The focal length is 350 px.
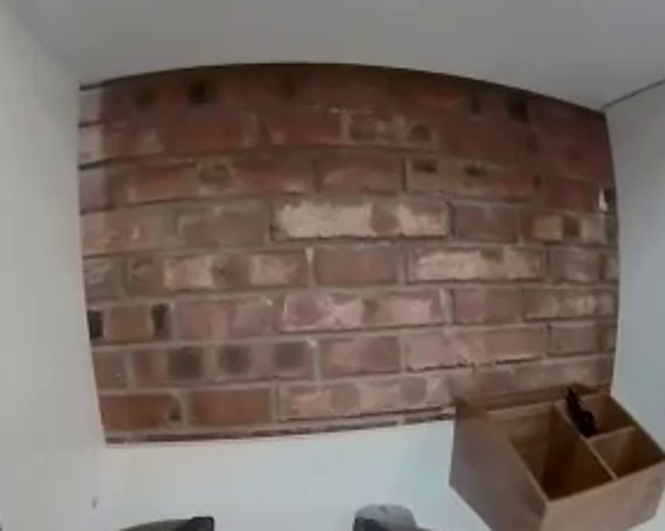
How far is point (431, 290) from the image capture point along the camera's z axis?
48.3cm

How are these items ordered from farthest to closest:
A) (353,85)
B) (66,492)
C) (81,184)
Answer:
1. (353,85)
2. (81,184)
3. (66,492)

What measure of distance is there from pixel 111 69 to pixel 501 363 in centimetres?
63.2

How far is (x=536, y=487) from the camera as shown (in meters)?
0.248

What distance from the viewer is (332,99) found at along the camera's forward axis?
0.470 metres

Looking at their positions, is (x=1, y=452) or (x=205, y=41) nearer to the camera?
(x=1, y=452)

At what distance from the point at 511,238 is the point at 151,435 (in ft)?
1.904

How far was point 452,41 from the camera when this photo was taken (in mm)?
366

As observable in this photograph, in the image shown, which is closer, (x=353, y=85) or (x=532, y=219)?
(x=353, y=85)

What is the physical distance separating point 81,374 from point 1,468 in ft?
0.496

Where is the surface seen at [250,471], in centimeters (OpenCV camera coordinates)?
(-8.7, 22.5, 33.9)

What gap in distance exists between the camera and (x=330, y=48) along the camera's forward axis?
1.230 ft

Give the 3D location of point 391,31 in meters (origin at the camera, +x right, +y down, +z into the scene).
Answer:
(0.065, -0.242, 0.351)

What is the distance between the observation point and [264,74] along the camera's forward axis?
45.3cm

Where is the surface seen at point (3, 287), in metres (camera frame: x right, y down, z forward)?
(-0.240, 0.005, 0.196)

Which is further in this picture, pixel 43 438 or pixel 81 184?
pixel 81 184

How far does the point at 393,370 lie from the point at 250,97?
40.5 cm

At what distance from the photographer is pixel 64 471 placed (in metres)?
0.229

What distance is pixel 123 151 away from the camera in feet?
1.346

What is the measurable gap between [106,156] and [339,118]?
11.99 inches

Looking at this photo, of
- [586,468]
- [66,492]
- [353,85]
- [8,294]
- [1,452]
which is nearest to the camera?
[1,452]

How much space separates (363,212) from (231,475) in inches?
14.17

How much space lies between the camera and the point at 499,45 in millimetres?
369
